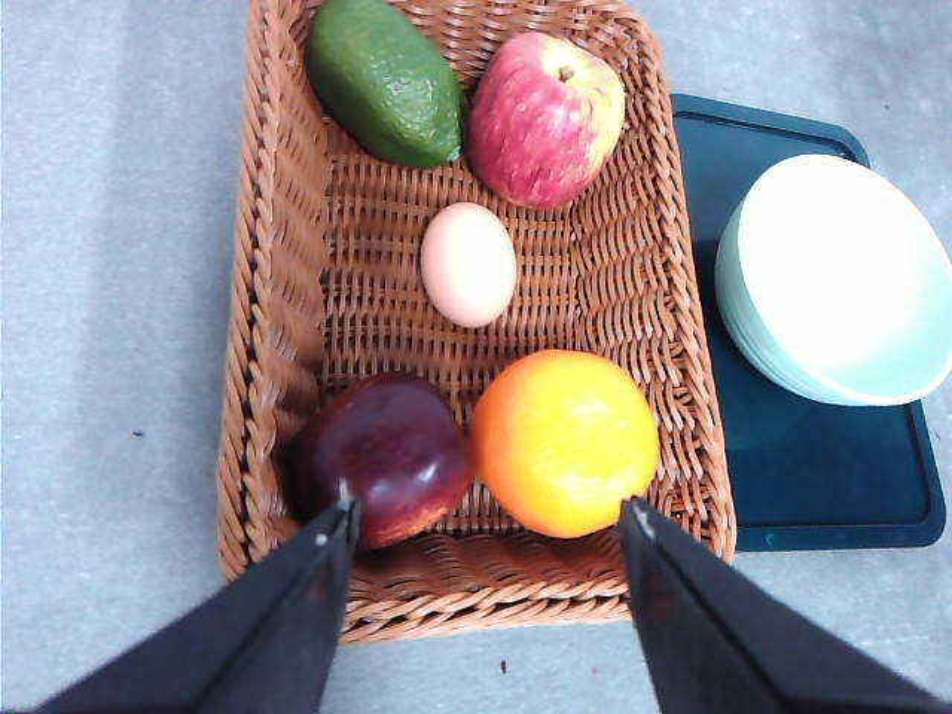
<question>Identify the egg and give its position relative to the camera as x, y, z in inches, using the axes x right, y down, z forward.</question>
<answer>(-0.4, -1.6, 11.5)</answer>
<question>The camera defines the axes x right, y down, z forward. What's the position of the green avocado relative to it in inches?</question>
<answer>(-1.9, -4.7, 11.5)</answer>
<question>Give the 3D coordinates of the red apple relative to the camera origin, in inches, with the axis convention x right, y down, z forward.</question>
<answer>(0.9, -4.1, 11.5)</answer>
